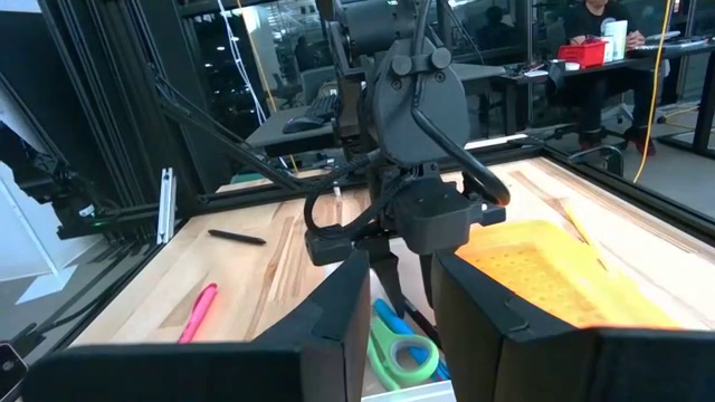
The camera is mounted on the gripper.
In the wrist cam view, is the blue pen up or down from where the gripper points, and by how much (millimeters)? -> 169 millimetres down.
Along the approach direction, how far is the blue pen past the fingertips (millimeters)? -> 172 millimetres.
